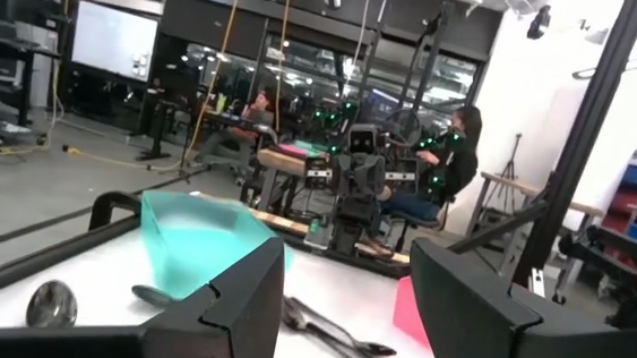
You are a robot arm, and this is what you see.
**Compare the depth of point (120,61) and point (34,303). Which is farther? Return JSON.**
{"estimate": "point (120,61)"}

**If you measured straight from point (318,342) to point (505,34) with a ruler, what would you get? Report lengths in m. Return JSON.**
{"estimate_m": 5.10}

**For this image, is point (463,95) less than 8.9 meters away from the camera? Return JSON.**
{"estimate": true}

